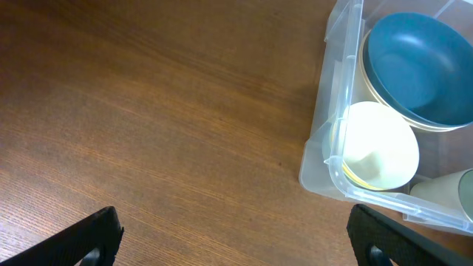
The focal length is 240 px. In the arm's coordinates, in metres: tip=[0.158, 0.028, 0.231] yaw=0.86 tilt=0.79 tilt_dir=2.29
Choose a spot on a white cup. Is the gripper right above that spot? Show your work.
White cup: pixel (447, 191)
Spot straight below the gripper: (211, 214)
Error right in the image ≈ 0.294 m
Error up in the image ≈ 0.030 m
Image right, in the arm's axes = (cos(yaw), sin(yaw)) = (cos(0.86), sin(0.86)) = (0.652, 0.758)
Image up, in the arm's axes = (-sin(yaw), cos(yaw)) = (-0.758, 0.652)
Move = error right · image right + error up · image up = 0.294 · (0.652, 0.758) + 0.030 · (-0.758, 0.652) = (0.169, 0.242) m
Target = tip + move = (0.158, 0.028) + (0.169, 0.242) = (0.327, 0.270) m
Length of the move = √(0.169² + 0.242²) = 0.295 m
Lined up (within 0.02 m)? 0.295 ≥ 0.02, so no
